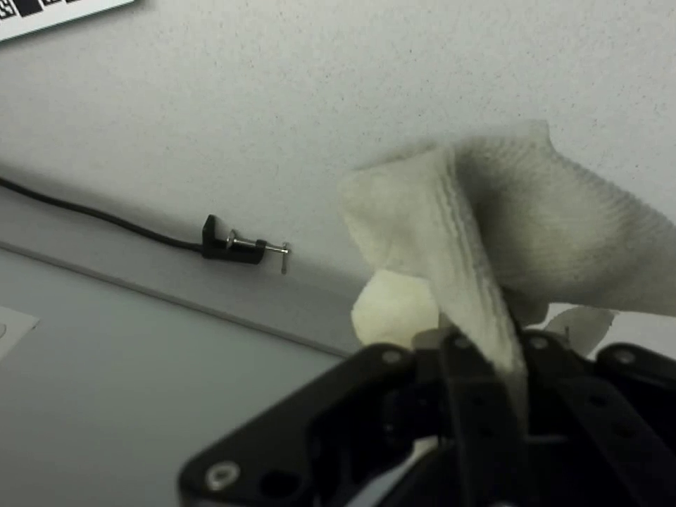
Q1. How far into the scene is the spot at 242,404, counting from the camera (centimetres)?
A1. 61.2 cm.

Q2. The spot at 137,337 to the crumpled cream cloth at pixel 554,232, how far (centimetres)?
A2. 59.5 cm.

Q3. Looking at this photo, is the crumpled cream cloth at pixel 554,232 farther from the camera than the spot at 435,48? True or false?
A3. False.

